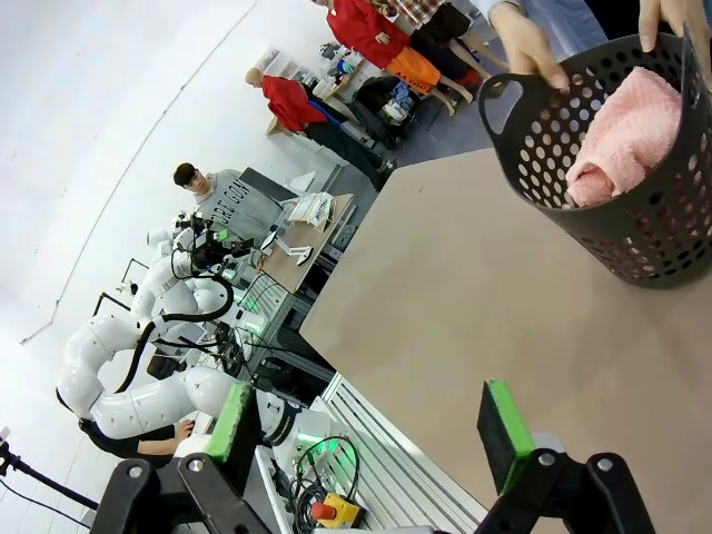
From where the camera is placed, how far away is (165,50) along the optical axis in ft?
12.031

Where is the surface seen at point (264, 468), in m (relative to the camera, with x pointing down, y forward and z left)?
(0.589, 1.101, 0.290)

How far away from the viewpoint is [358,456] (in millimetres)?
888

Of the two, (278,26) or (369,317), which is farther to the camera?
(278,26)

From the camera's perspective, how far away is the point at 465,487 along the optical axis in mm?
451

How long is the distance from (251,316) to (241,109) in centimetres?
309.6

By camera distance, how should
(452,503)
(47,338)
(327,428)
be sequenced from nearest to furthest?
(452,503)
(327,428)
(47,338)

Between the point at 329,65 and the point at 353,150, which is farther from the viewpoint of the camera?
the point at 329,65

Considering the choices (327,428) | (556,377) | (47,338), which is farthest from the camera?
(47,338)

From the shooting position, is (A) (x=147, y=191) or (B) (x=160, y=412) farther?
(A) (x=147, y=191)

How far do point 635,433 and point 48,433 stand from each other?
17.431 ft

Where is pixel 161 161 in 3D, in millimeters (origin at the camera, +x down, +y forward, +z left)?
(-1268, 3984, 2204)

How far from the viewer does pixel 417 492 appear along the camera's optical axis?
0.683 metres

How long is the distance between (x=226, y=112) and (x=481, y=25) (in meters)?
3.215

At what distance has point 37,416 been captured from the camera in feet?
11.112

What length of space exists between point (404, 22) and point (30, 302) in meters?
4.815

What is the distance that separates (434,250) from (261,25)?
4.585m

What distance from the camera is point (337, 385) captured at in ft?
3.771

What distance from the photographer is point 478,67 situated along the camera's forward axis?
2.976m

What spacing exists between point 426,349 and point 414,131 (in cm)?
387.0

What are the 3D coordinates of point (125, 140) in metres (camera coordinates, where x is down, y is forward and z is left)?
(-1.488, 3.734, 2.587)

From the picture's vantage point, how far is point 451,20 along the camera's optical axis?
261.9 centimetres

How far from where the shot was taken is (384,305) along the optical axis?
2.846ft
